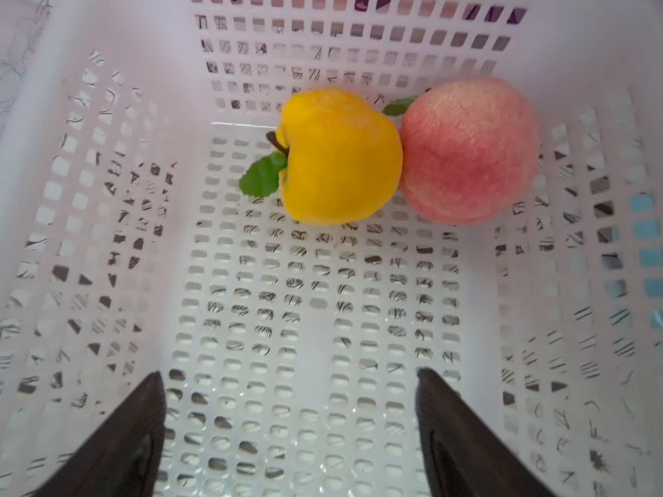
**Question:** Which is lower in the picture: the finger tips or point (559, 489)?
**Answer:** point (559, 489)

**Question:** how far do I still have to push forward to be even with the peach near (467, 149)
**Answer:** 8.8 cm

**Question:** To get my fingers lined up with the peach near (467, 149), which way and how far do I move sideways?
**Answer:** right by 8.1 cm

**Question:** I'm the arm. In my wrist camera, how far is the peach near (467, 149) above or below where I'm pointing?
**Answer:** up by 3.7 cm

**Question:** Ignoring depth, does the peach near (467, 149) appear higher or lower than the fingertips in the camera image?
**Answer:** higher

